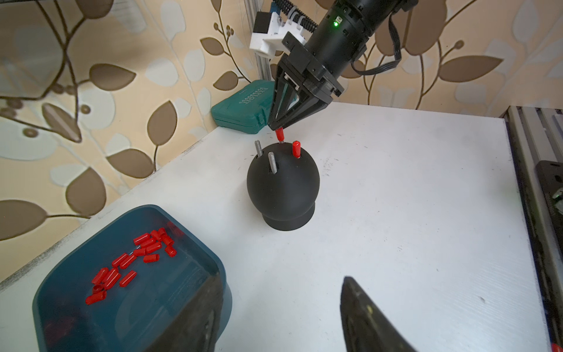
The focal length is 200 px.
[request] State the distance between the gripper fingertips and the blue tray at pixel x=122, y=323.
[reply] Distance is 30.8 cm.
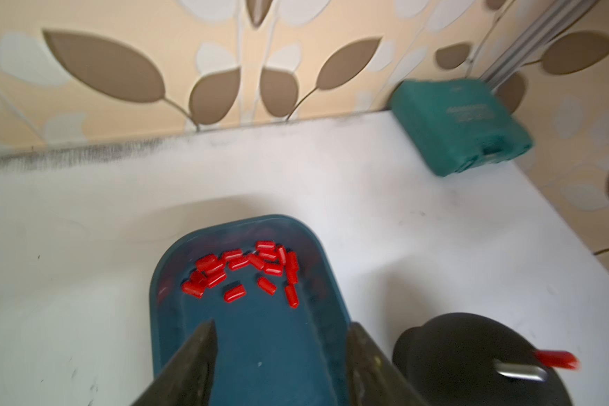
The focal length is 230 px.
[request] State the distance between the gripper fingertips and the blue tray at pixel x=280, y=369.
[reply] Distance is 18.5 cm.
